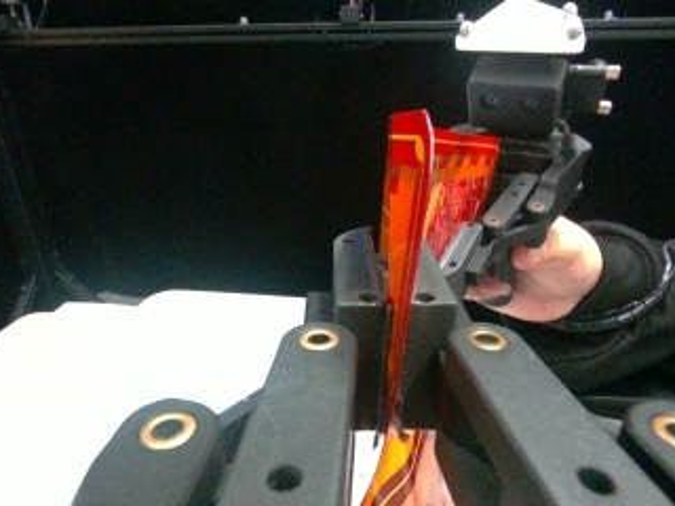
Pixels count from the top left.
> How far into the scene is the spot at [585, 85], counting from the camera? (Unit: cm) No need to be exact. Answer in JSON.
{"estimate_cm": 24}
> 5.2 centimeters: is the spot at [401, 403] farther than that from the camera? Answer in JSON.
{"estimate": true}
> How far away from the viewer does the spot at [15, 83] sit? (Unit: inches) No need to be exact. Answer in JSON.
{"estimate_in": 48}
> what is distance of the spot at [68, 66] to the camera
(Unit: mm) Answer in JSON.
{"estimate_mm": 1184}
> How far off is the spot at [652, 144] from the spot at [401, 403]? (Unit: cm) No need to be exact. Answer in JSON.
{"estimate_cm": 128}
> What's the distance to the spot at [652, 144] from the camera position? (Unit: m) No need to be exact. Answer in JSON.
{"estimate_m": 1.09}
